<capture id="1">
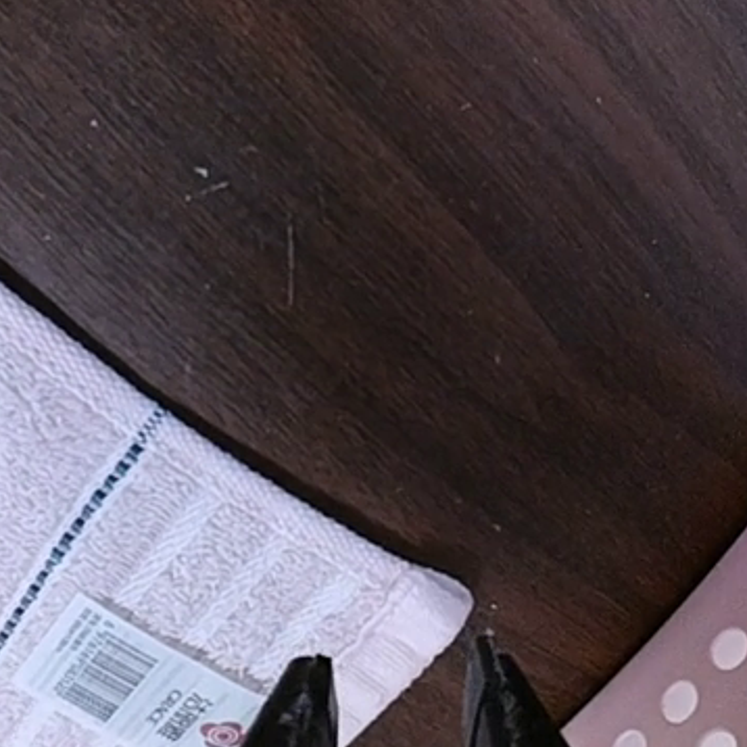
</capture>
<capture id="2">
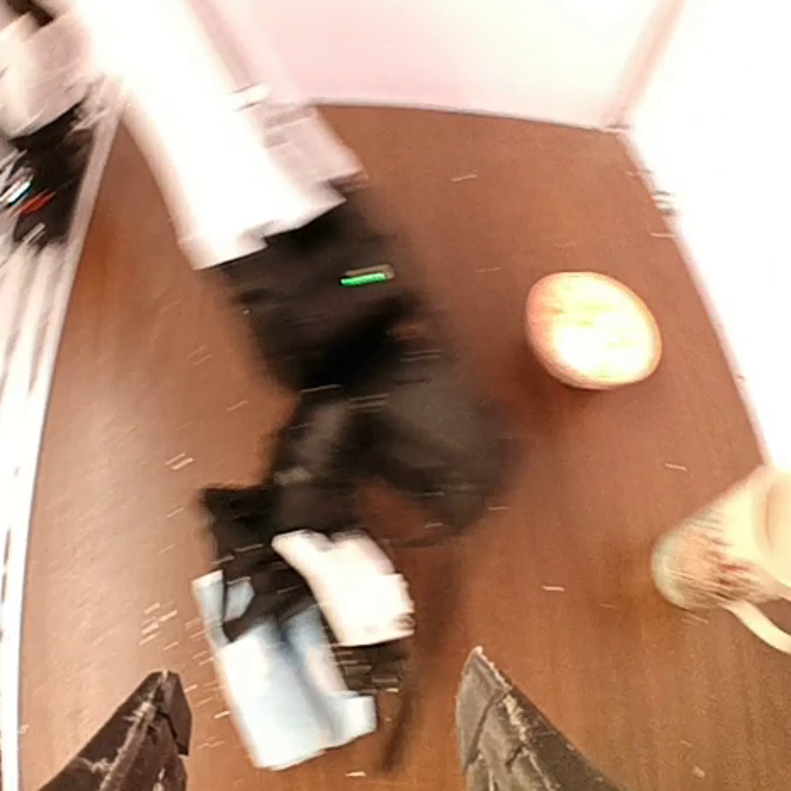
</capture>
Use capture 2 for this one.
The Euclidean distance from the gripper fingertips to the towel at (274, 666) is 0.290 m.
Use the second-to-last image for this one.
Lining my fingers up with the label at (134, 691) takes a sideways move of 0.054 m left.
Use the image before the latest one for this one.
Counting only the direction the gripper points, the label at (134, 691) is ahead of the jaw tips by 0.018 m.
